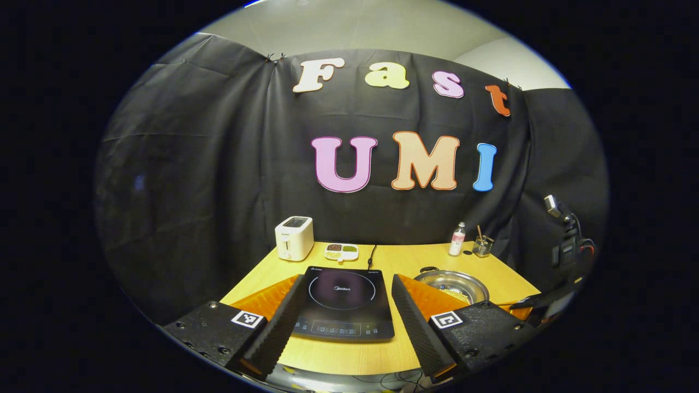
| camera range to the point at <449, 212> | 78.1 cm |
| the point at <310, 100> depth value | 73.2 cm |
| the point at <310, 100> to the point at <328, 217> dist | 68.8 cm |
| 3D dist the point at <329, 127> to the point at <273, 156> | 31.7 cm |
